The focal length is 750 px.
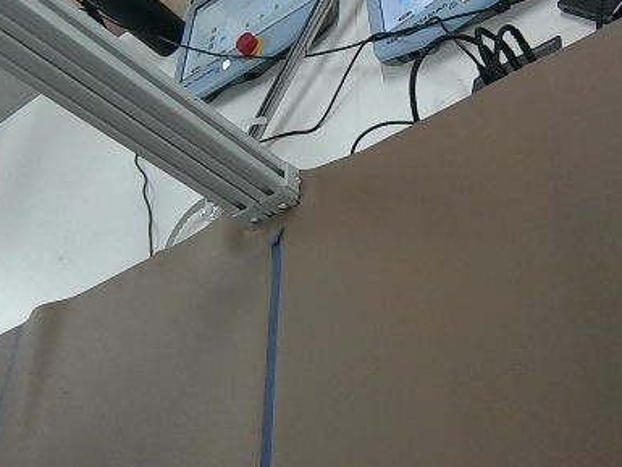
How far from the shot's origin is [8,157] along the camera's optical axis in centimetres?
150.7

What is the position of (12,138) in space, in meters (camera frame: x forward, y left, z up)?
(1.550, 0.589, 0.191)

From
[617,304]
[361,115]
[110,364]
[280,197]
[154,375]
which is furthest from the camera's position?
[361,115]

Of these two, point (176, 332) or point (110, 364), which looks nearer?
point (176, 332)

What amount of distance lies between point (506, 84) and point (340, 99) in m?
0.34

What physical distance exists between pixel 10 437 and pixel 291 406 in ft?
1.27

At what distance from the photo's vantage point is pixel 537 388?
426 millimetres

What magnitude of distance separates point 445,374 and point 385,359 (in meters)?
0.05

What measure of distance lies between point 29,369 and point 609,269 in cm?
63.6

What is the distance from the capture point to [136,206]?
1.08 metres

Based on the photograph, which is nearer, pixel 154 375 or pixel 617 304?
pixel 617 304

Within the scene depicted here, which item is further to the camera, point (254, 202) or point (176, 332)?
point (176, 332)

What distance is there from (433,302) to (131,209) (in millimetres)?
673

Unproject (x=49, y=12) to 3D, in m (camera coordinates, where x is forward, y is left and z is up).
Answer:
(0.490, 0.166, 0.142)

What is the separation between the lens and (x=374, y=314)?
0.54m

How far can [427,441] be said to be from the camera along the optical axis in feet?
1.51

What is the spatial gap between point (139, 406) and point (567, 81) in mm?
449

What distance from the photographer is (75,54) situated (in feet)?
1.68

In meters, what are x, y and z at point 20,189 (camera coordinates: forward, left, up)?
(1.389, 0.512, 0.079)

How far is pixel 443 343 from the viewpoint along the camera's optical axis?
19.11 inches

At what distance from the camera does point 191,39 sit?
1.15 m

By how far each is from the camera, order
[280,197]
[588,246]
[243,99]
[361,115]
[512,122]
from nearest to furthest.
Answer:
[588,246], [512,122], [280,197], [361,115], [243,99]

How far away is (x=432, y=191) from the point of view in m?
0.55
